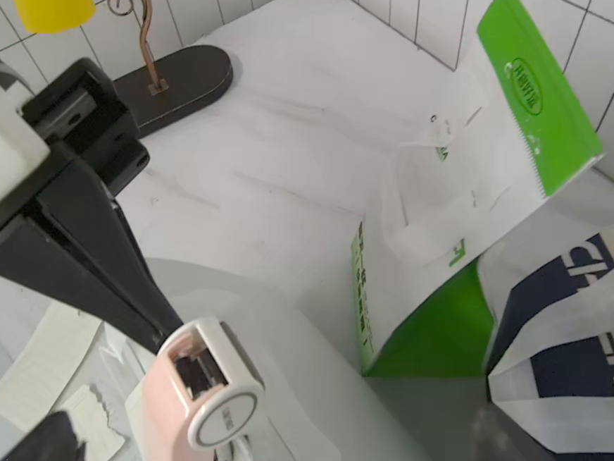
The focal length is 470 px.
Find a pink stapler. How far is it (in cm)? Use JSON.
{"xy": [200, 386], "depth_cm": 14.2}
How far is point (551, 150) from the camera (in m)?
0.22
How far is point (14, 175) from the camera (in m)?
0.10
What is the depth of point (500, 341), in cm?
32.1
